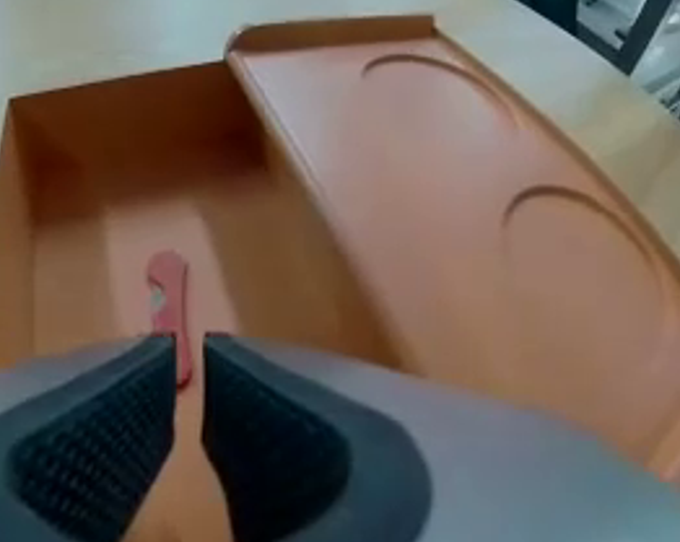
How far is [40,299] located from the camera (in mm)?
158

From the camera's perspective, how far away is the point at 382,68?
0.660 feet

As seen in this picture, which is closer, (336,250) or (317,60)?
(336,250)

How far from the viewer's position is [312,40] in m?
0.193

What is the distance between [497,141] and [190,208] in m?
0.162

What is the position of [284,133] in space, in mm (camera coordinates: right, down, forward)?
(-21, -56, 158)

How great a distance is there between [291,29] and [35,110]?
149mm

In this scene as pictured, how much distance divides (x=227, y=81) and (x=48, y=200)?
0.414ft

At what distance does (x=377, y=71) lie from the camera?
0.651ft

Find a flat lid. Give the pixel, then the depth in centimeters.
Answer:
(471, 219), 16.3 centimeters

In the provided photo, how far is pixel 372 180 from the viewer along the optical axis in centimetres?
15.9

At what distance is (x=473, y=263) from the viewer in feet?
0.500

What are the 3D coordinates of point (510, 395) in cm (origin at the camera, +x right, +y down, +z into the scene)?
(5.4, 4.0, 13.3)

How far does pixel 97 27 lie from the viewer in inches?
10.87

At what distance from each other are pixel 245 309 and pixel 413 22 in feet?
0.644

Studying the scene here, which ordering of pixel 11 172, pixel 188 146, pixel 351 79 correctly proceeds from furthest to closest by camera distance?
pixel 188 146 > pixel 351 79 > pixel 11 172

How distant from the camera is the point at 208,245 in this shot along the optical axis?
202 millimetres
